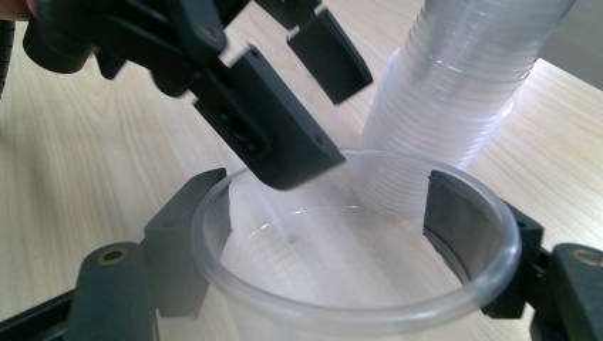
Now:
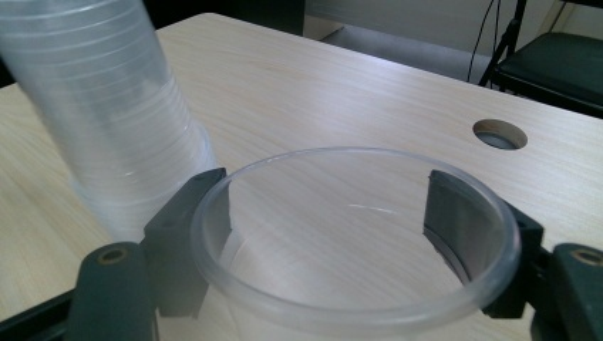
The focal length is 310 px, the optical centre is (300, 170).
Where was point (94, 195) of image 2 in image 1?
[427, 99]
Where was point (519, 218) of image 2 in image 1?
on the gripper
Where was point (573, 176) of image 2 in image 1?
out of view
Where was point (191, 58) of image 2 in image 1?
[375, 13]
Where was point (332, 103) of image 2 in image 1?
[521, 101]
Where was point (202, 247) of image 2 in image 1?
on the gripper
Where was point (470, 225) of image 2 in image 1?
on the gripper
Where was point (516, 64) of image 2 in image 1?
out of view
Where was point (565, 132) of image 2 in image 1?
out of view
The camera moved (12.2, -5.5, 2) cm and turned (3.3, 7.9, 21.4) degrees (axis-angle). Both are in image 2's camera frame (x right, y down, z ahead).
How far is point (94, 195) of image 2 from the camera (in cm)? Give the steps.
Match in image 1: (427, 99)
Lens distortion: small
With the camera's turn undone = (427, 99) rotated by (-3.3, -7.9, -21.4) degrees = (350, 88)
Disparity in x = 350 − 94 = 256 px
Pixels from centre = 350 − 300 = 50 px
Depth = (focal length × move right − pixels from centre × move ahead) ÷ disparity = (310 × 12.2 − 50 × 2) ÷ 256 = (3782 − 100) ÷ 256 = 3682 ÷ 256 = 14.4 cm
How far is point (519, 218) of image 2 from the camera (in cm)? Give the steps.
Match in image 1: it moves with the camera, so can't triangulate
Estimated depth ≈ 7.8 cm
